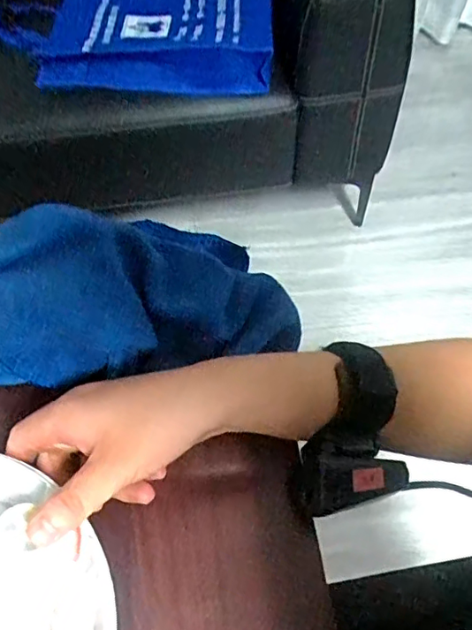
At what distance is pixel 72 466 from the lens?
0.322 m

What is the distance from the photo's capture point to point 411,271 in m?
1.519

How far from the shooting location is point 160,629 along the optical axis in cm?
29.2

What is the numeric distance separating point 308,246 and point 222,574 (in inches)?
48.79

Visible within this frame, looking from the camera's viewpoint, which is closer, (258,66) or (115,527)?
(115,527)

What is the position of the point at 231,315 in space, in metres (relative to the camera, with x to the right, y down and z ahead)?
(-0.003, 0.001, 0.367)

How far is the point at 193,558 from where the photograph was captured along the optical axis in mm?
315

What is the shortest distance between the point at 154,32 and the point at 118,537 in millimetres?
1218

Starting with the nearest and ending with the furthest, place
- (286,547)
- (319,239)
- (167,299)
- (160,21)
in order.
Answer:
(286,547), (167,299), (160,21), (319,239)

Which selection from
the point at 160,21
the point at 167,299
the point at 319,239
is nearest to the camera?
the point at 167,299

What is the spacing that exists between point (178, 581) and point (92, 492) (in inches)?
3.06

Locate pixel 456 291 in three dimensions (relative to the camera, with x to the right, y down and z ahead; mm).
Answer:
(540, -55, 1446)

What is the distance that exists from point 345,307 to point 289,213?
0.326 m

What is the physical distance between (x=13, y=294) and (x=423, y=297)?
1.190 meters

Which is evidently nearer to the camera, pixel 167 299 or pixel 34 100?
pixel 167 299

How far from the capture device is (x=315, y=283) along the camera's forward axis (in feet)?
4.883

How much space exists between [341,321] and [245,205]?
40.8 centimetres

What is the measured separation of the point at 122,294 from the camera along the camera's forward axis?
13.74 inches

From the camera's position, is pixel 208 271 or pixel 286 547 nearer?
pixel 286 547

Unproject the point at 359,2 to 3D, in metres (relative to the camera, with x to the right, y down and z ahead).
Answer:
(0.241, -0.613, 1.213)

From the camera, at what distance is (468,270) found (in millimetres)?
1504

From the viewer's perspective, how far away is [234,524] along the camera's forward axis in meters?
0.323

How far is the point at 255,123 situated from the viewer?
133.2 cm
